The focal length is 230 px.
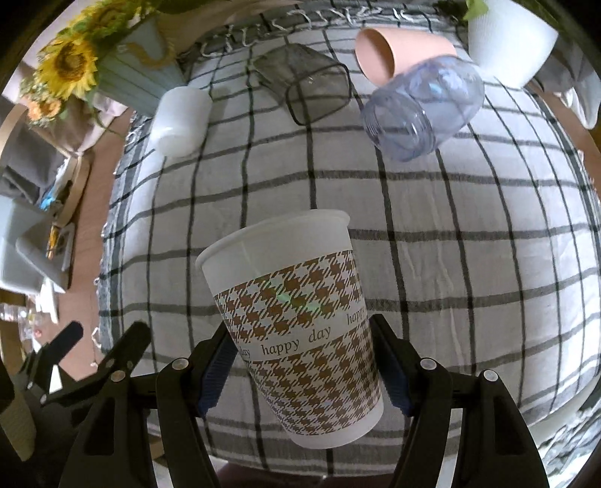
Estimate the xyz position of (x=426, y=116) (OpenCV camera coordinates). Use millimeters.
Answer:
(82, -95, 118)

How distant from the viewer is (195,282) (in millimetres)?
192

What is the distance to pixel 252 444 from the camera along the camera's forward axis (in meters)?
0.152

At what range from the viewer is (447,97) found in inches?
4.47

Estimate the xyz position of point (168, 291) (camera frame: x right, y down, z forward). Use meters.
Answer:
(-0.133, 0.033, 0.198)

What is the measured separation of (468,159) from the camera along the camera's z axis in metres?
0.160

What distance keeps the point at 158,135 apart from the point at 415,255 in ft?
0.867

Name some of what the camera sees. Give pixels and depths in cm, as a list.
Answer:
- checked cloth [470, 240]: 14.9 cm
- white cup [180, 120]: 17.8 cm

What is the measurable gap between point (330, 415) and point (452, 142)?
0.234 metres

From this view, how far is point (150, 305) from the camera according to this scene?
20.0 centimetres

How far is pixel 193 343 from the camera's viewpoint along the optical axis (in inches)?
7.16

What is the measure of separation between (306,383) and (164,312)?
18.6cm

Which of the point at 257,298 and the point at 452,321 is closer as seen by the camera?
the point at 257,298

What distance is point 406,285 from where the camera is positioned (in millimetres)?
155

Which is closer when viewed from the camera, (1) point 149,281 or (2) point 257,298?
(2) point 257,298

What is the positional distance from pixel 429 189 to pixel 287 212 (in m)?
0.119

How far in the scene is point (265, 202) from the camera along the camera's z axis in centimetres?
19.2

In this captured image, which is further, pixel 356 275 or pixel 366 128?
pixel 366 128
